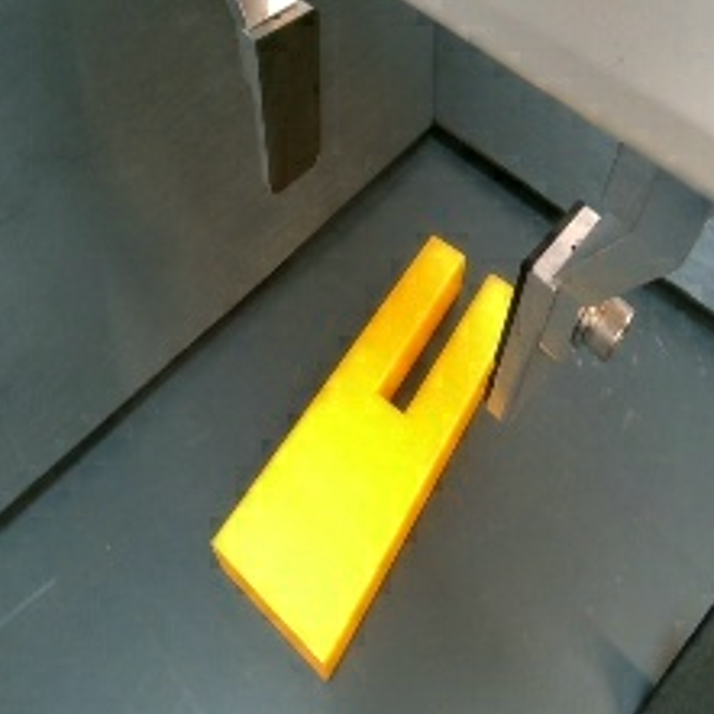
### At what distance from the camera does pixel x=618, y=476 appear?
21.5 cm

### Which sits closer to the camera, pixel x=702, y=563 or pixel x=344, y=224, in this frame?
pixel x=702, y=563

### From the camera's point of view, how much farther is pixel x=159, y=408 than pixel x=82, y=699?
5.4 cm

